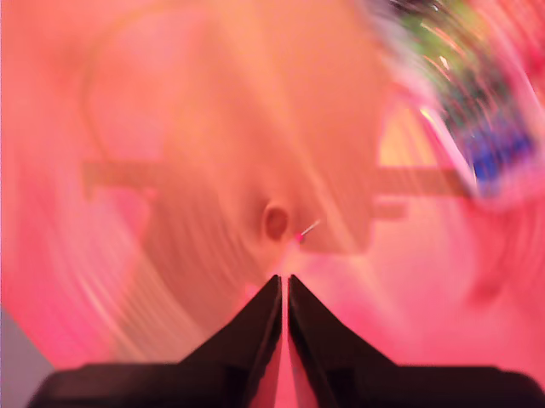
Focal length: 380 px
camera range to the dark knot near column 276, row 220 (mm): 178
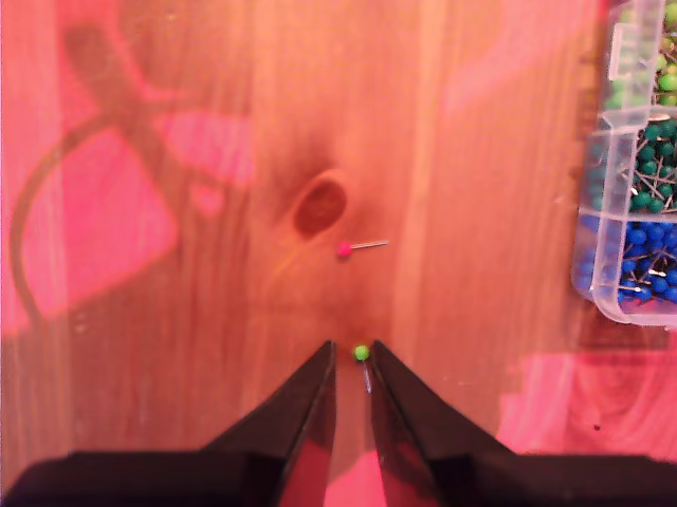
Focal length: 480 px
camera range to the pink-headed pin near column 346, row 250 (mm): 128
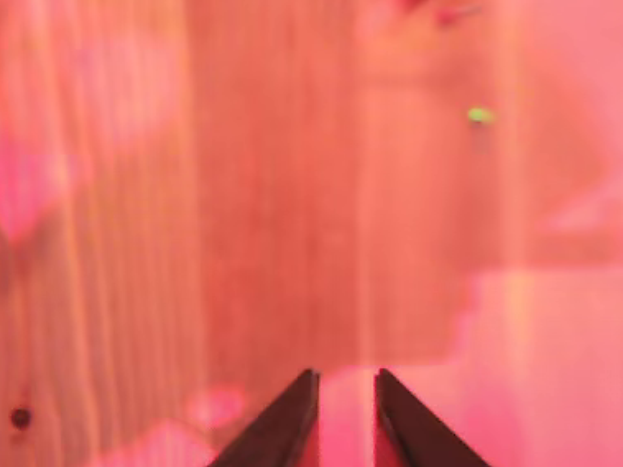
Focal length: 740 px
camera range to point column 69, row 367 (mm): 212
